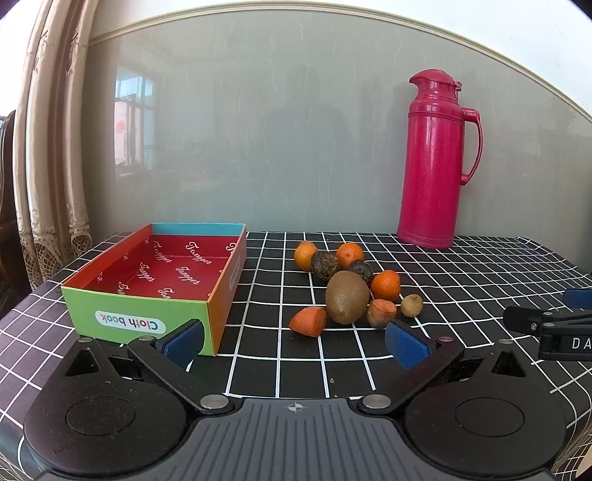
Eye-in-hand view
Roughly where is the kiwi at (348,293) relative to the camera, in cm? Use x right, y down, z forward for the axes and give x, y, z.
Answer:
(5.3, 3.8, 27.7)
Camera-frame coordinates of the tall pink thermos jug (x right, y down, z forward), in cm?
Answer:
(28.0, -15.7, 49.4)
